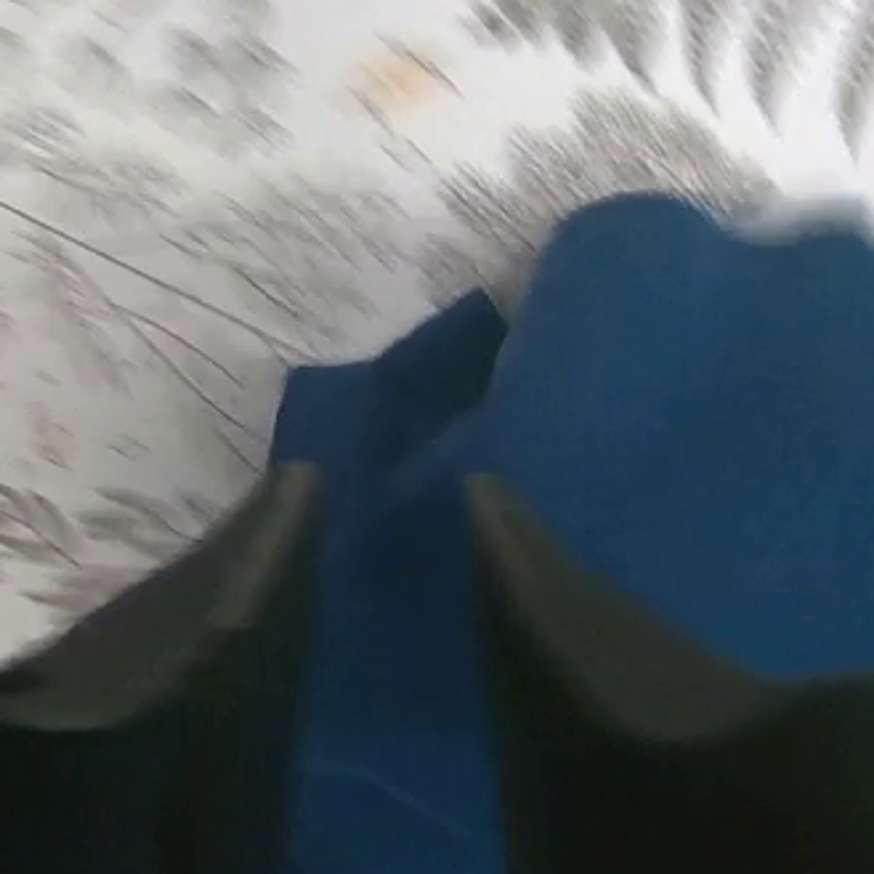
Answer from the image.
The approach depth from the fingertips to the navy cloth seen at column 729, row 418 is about 3 cm.
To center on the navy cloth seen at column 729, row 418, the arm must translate right.
